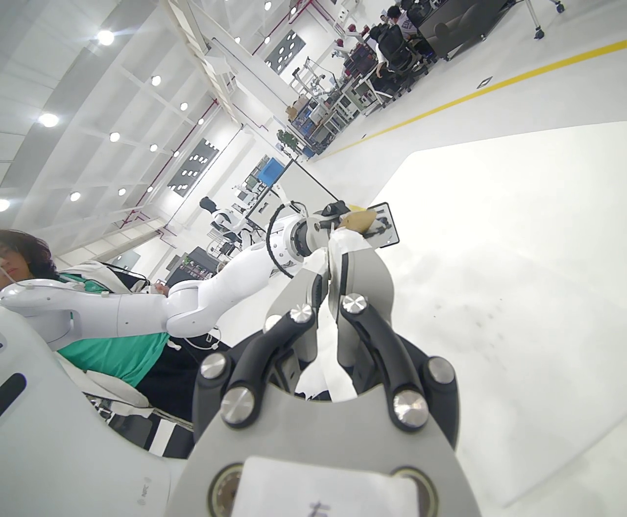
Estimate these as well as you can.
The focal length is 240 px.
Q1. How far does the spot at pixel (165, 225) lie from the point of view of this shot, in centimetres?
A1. About 564.0 centimetres.

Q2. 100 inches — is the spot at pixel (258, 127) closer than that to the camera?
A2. No.

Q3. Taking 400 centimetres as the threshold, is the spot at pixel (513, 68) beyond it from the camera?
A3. No.

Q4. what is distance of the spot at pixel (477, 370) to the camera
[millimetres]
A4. About 257 millimetres.

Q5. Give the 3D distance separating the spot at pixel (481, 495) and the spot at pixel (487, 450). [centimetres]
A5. About 3.9 centimetres.

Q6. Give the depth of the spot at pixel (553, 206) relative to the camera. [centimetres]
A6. About 29.5 centimetres.

